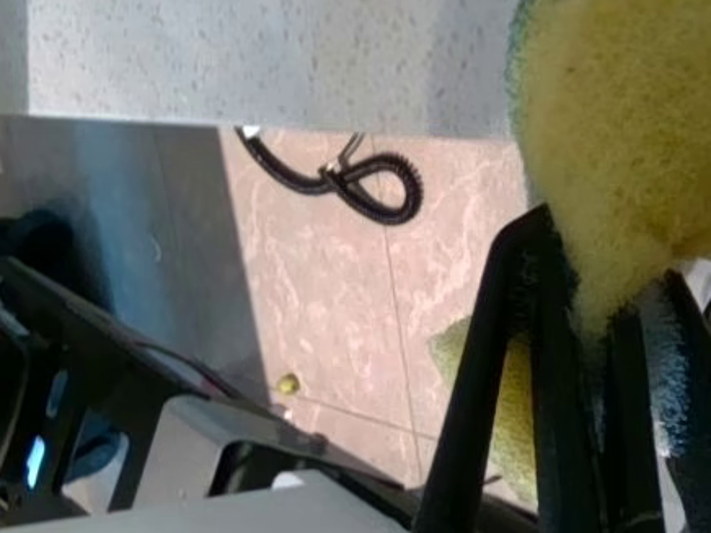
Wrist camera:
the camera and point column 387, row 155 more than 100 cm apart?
yes
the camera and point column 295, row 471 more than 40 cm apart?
yes
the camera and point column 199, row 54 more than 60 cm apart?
no
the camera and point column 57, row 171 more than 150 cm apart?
yes
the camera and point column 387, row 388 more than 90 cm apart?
yes
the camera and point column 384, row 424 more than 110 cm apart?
yes
